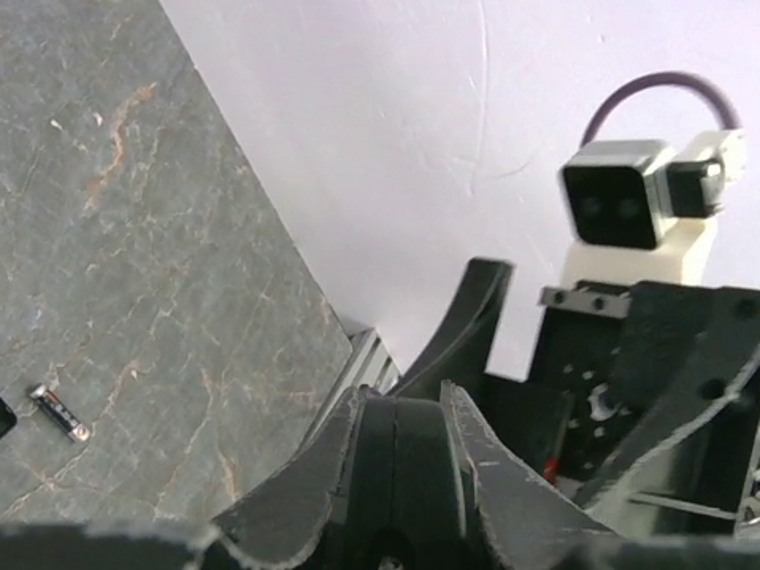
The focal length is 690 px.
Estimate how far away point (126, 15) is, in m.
0.604
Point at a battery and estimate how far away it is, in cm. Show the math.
Position in the image: (51, 405)
Edge pixels: (33, 387), (84, 439)
Span in the image = √((84 - 33)² + (439 - 387)²) = 73 px
Actual span ≈ 4.3 cm
Depth = focal length × actual span / span in the image = 690 × 4.3 / 73 = 40.6 cm
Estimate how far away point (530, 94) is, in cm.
69.5
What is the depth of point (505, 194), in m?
0.745
